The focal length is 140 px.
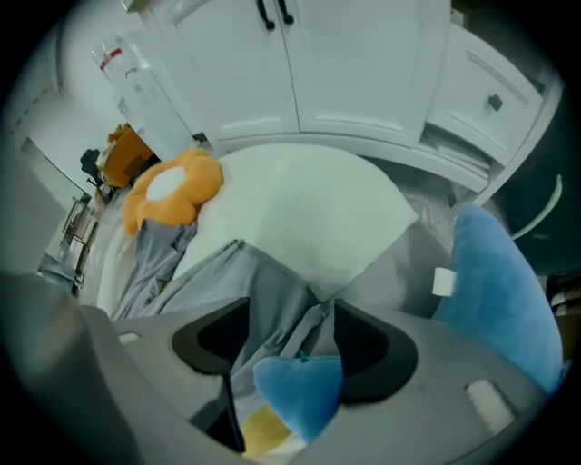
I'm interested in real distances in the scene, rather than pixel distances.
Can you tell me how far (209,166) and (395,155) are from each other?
457mm

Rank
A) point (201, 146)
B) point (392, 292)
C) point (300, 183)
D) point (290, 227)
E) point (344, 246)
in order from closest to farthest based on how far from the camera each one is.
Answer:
point (392, 292), point (344, 246), point (290, 227), point (300, 183), point (201, 146)

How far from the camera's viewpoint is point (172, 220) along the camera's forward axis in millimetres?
223

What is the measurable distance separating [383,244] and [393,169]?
18.73 inches

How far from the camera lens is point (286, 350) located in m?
0.12

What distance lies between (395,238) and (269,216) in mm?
183

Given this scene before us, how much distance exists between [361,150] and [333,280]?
1.081 feet

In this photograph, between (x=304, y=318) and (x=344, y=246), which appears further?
(x=344, y=246)

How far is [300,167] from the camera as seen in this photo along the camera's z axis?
24.4 cm

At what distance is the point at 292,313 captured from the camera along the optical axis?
0.485ft

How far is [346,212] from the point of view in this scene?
0.18 meters

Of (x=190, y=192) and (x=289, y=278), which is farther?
(x=190, y=192)

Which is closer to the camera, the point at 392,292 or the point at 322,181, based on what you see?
the point at 392,292

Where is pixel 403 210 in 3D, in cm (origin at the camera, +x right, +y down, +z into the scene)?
(15.7, -3.3, 16.0)

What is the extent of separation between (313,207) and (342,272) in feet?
0.33

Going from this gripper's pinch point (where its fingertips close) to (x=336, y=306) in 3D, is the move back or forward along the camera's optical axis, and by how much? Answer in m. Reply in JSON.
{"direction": "back", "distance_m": 0.023}

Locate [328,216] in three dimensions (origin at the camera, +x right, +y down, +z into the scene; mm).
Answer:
(51, -24, 187)

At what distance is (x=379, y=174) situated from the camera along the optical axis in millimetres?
190

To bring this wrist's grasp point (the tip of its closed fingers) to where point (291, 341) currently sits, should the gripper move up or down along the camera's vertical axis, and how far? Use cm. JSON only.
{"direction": "down", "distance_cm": 6.6}

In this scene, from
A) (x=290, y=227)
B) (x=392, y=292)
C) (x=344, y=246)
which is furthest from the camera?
(x=290, y=227)

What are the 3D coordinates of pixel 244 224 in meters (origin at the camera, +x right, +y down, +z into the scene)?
(-0.078, -0.015, 0.220)

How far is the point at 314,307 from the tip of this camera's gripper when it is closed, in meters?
0.06

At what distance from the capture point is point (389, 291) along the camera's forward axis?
125 mm

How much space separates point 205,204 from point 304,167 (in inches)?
8.90

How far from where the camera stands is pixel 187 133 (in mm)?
856

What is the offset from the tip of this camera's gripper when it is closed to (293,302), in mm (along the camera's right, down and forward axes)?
(9, 29, 47)

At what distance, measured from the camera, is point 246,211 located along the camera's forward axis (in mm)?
233
